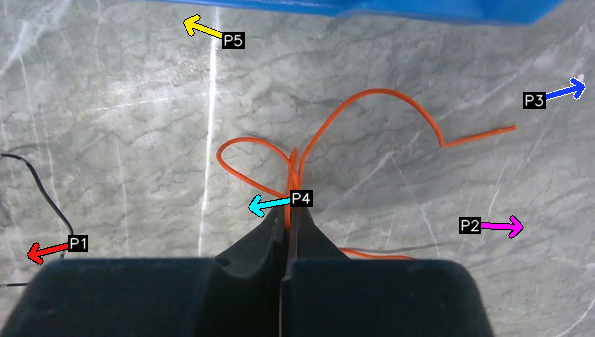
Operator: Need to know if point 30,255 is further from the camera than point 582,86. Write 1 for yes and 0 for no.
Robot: 1
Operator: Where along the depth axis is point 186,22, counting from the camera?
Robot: ~12.1 cm.
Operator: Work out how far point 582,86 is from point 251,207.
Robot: ~15.8 cm.
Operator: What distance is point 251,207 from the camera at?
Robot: ~15.4 cm.
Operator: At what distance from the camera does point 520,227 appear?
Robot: ~15.8 cm.
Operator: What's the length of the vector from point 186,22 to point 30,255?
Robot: ~15.6 cm.
